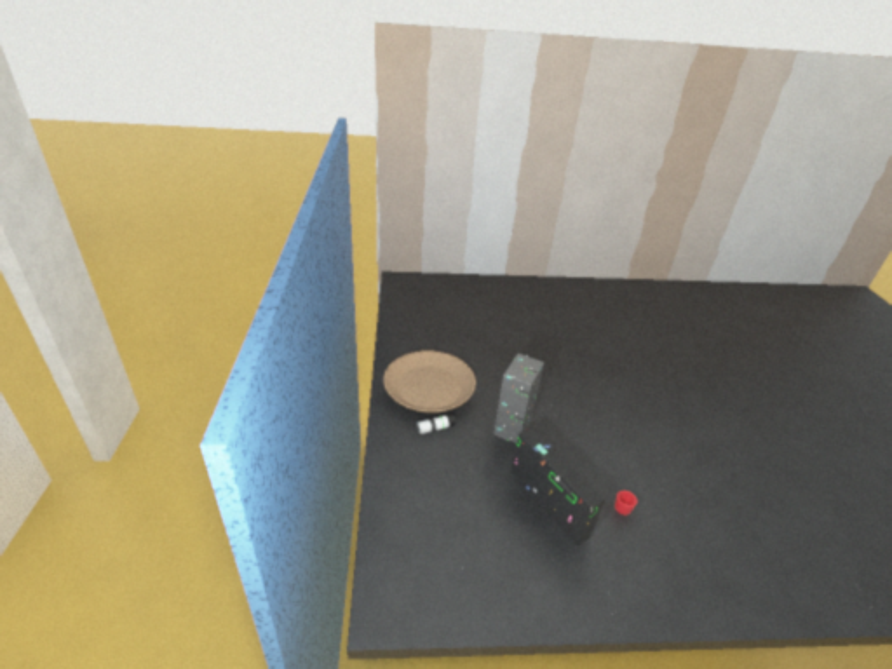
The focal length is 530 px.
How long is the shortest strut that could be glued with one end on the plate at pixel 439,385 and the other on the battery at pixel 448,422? 10 mm
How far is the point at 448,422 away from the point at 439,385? 114 mm
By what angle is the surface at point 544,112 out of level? 90 degrees
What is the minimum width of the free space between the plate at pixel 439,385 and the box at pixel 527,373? 72 mm
